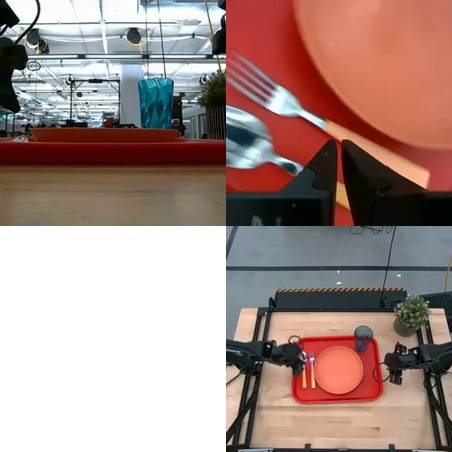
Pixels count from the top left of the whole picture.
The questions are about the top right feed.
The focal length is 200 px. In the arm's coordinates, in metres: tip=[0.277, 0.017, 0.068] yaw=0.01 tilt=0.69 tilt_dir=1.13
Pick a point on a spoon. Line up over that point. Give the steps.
Spoon: pixel (233, 136)
Where the gripper would land: (301, 158)
Offset right in the image ≈ -0.058 m
Offset up in the image ≈ 0.016 m
Image right, in the arm's axes = (cos(yaw), sin(yaw)) = (cos(0.01), sin(0.01)) = (1.000, 0.010)
Image up, in the arm's axes = (-sin(yaw), cos(yaw)) = (-0.010, 1.000)
Move = offset right × image right + offset up × image up = -0.058 × (1.000, 0.010) + 0.016 × (-0.010, 1.000) = (-0.058, 0.015) m
Goal = tip + move = (0.277, 0.017) + (-0.058, 0.015) = (0.219, 0.032) m
Distance to move = √((-0.058)² + 0.015²) = 0.060 m
Lined up to begin with (within 0.02 m)? 0.060 ≥ 0.02, so no
